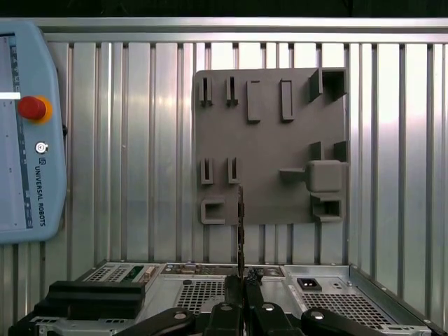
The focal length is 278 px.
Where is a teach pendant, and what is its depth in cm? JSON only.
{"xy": [28, 134], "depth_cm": 36.1}
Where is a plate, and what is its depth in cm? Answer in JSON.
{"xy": [270, 147], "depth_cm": 38.7}
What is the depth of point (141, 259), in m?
0.394
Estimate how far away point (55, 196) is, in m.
0.360
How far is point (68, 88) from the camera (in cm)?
39.5
